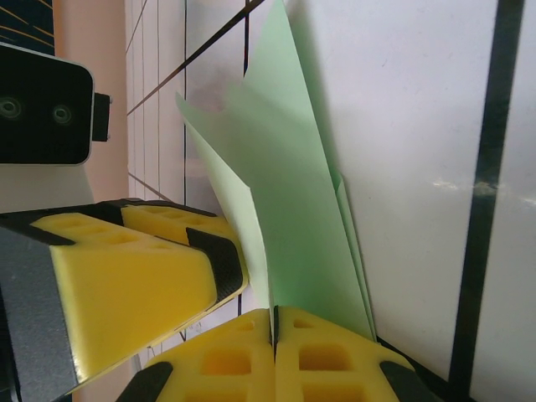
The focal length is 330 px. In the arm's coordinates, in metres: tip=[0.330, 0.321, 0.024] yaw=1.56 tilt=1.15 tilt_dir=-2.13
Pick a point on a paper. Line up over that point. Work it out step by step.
Paper: pixel (263, 138)
Where the gripper would land: (315, 318)
Offset right in the picture ≈ -0.020 m
Offset up in the picture ≈ 0.058 m
Picture right, in the arm's axes = (cos(yaw), sin(yaw)) = (cos(1.56), sin(1.56)) = (0.011, 1.000)
Picture up, in the arm's axes = (-sin(yaw), cos(yaw)) = (-1.000, 0.011)
Move = offset right * picture right + offset up * picture up = -0.020 * (0.011, 1.000) + 0.058 * (-1.000, 0.011) = (-0.058, -0.019) m
New position = tip + move = (0.330, 0.321) + (-0.058, -0.019) = (0.272, 0.302) m
Length of the move = sqrt((-0.058)^2 + (-0.019)^2) = 0.061 m
Lined up already (within 0.02 m)? 0.061 >= 0.02, so no
